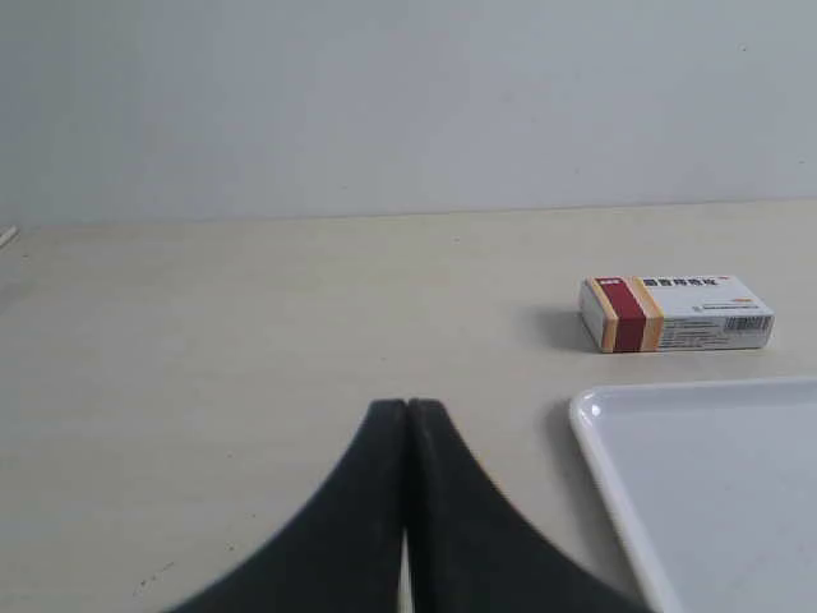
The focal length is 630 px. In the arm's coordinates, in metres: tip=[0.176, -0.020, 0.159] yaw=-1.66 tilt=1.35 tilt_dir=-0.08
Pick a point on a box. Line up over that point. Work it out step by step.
Box: at (677, 313)
Going straight down, the gripper lands: below the picture
Error right in the picture ≈ 0.193 m
Error up in the picture ≈ 0.296 m
Picture right, in the arm's axes = (cos(yaw), sin(yaw)) = (cos(-1.66), sin(-1.66)) = (-0.089, -0.996)
Picture up, in the arm's axes = (-sin(yaw), cos(yaw)) = (0.996, -0.089)
Move = error right × picture right + error up × picture up = 0.193 × (-0.089, -0.996) + 0.296 × (0.996, -0.089) = (0.278, -0.219) m
New position = tip + move = (0.176, -0.020) + (0.278, -0.219) = (0.454, -0.239) m
Distance to move = √(0.278² + (-0.219)²) = 0.354 m
Lined up already (within 0.02 m)? 0.354 ≥ 0.02, so no
